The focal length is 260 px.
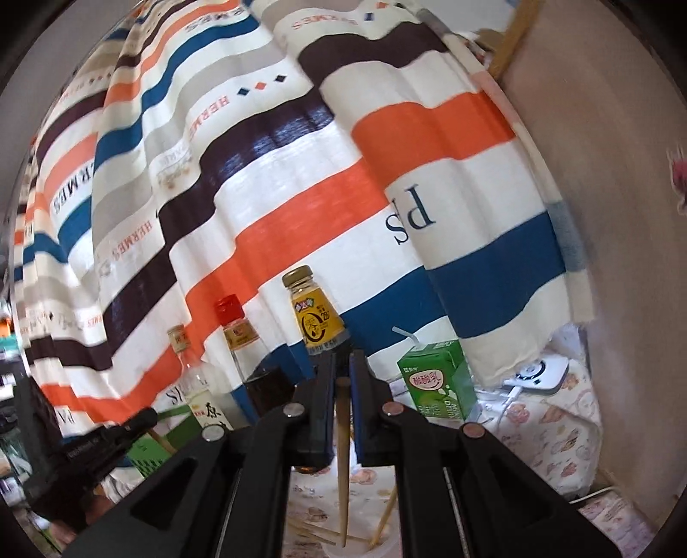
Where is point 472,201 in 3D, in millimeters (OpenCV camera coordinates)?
(105, -70, 183)

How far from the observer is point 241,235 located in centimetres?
28.3

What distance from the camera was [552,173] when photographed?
6.47 inches

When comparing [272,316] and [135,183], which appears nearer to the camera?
[272,316]

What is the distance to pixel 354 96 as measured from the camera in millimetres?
187

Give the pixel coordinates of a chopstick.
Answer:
[342, 463]

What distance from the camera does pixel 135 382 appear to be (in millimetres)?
337

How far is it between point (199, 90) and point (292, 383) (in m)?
0.430

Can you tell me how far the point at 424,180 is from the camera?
0.599ft

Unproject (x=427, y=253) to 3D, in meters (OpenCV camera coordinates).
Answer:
(0.068, -0.029, 0.200)

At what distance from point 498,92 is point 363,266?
0.239m

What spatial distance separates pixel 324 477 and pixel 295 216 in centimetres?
31.9

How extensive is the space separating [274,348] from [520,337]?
273mm

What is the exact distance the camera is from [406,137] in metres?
0.181

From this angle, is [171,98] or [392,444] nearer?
[392,444]

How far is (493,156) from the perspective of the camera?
193 millimetres

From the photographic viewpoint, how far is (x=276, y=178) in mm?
273

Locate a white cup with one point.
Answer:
(381, 549)

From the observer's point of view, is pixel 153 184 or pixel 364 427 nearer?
pixel 364 427
